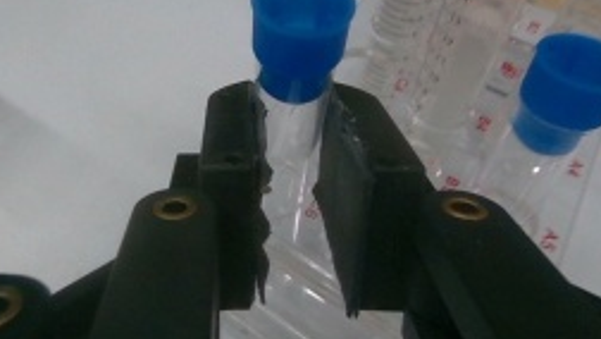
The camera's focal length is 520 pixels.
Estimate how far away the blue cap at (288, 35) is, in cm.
6.6
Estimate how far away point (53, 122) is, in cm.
23.2
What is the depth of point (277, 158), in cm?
9.0
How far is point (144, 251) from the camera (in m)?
0.062
